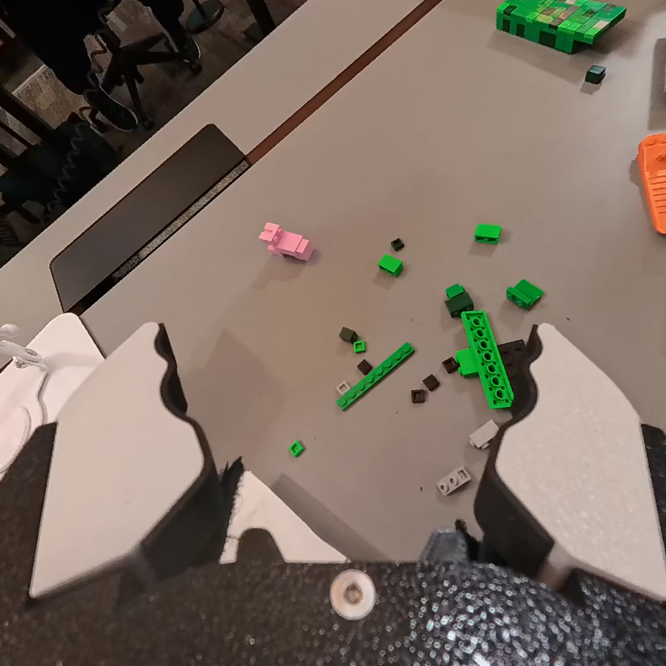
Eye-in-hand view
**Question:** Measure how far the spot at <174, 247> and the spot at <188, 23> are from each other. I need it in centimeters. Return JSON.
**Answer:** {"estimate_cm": 258.8}

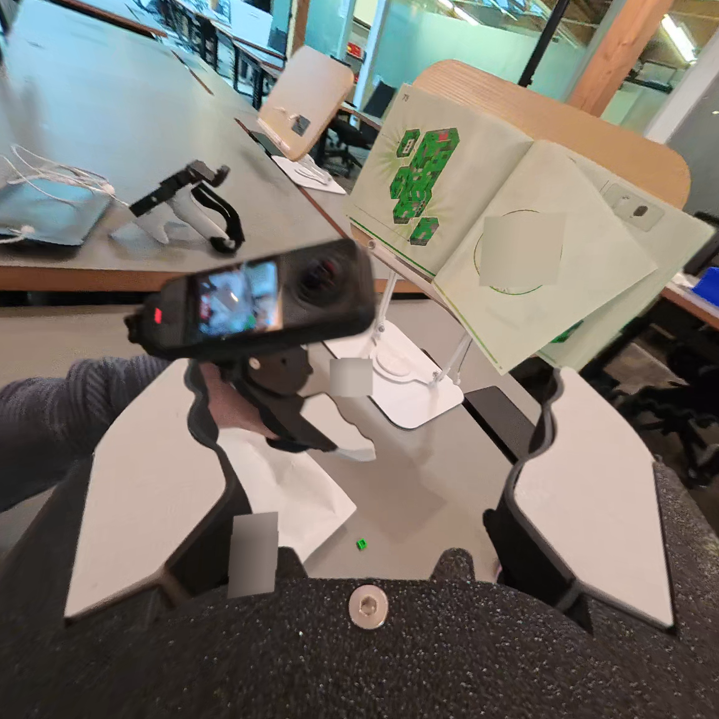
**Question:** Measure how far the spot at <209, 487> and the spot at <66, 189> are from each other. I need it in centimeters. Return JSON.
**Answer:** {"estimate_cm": 65.7}

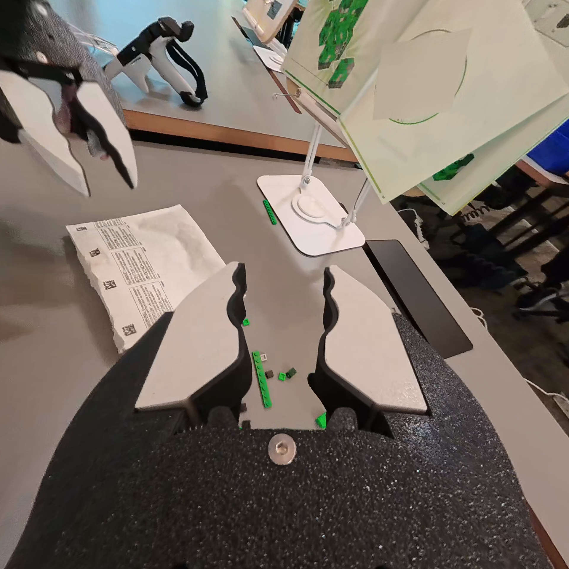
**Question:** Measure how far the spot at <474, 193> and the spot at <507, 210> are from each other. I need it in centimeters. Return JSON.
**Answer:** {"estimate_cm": 373.3}

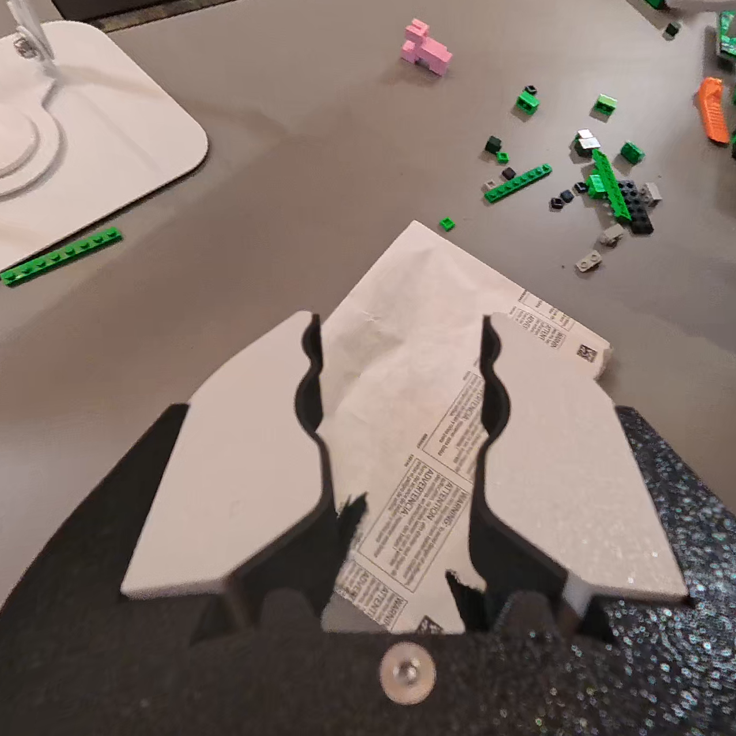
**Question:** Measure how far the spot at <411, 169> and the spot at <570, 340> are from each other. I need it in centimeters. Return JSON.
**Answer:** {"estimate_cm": 16.9}

